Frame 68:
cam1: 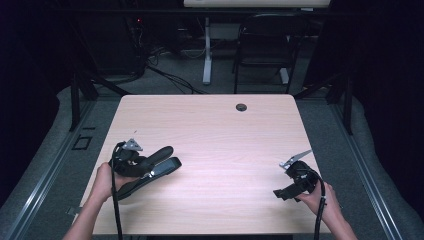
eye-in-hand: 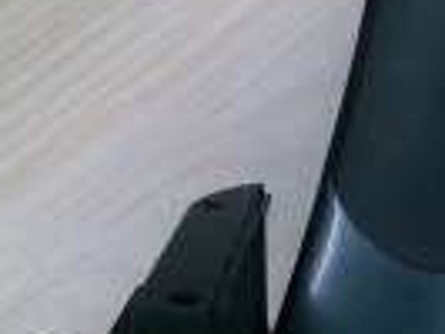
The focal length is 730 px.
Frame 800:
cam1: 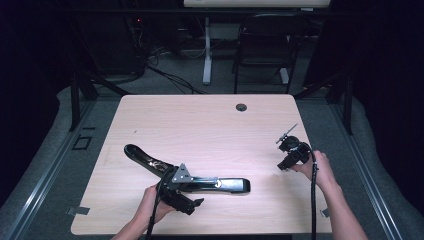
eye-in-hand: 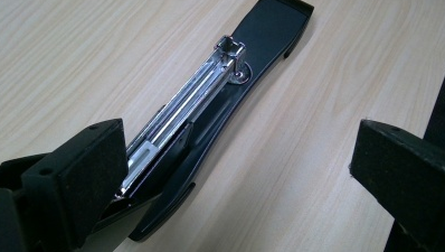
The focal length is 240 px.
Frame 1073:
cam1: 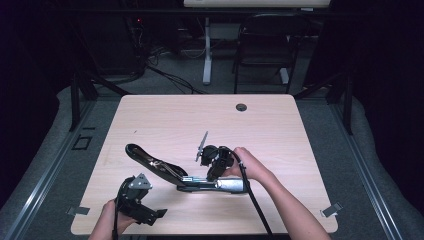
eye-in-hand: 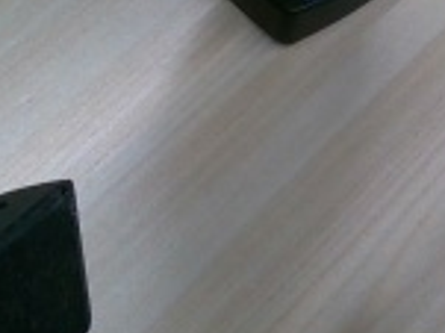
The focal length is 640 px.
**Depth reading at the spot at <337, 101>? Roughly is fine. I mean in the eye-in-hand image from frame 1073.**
around 18cm

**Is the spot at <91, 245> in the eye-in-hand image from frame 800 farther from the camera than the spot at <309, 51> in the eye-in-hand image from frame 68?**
no

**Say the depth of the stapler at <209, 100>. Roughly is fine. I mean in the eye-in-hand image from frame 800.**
around 16cm

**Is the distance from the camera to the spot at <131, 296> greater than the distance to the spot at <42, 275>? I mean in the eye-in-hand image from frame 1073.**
yes

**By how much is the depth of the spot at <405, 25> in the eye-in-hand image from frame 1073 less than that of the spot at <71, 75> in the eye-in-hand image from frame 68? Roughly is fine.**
3cm

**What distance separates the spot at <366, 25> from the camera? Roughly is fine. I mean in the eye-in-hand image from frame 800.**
around 23cm

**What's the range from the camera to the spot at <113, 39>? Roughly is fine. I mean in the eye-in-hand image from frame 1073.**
around 19cm

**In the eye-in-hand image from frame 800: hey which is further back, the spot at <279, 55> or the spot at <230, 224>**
the spot at <279, 55>

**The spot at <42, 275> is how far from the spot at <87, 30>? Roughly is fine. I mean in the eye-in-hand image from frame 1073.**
around 11cm

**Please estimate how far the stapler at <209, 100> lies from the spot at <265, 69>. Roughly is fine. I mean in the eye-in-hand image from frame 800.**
around 6cm

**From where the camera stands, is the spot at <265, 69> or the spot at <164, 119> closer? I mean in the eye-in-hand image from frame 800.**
the spot at <164, 119>

